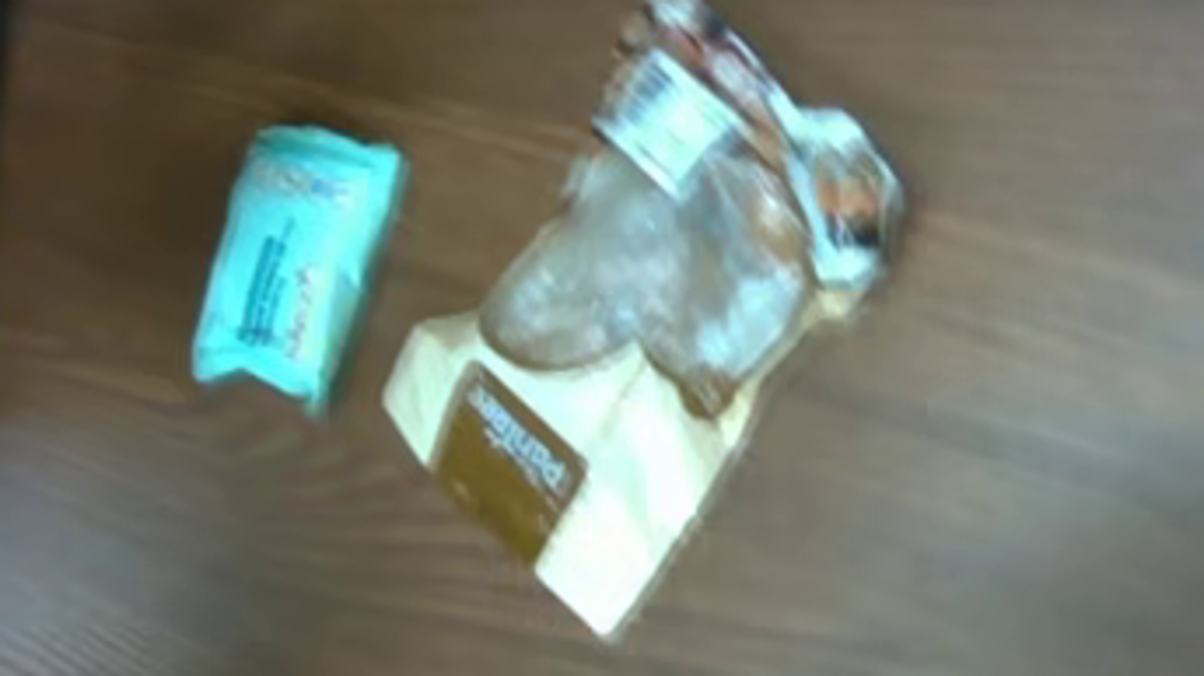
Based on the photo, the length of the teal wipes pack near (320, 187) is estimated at 11.7 centimetres.
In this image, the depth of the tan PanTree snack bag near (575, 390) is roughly 45.6 centimetres.
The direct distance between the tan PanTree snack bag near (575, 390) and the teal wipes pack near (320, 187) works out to 16.5 centimetres.
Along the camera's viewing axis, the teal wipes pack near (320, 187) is 51.3 centimetres out.
